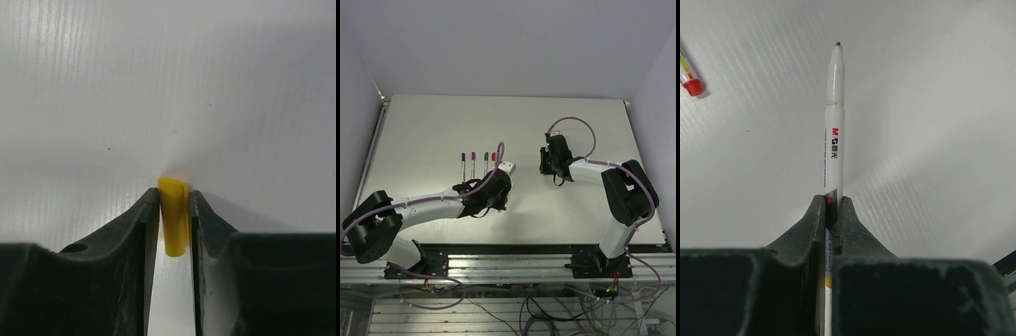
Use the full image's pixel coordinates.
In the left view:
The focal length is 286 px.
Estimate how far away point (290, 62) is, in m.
0.136
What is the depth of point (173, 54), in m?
0.143
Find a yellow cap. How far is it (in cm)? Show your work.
Pixel: (174, 220)
Endpoints: (173, 178), (174, 257)
Size in pixels = √((174 − 173)² + (257 − 178)²) = 79 px
Real size ≈ 4.3 cm
Distance from the camera = focal length × real size ÷ size in pixels = 286 × 4.3 ÷ 79 = 15.6 cm
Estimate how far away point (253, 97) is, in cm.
14.1
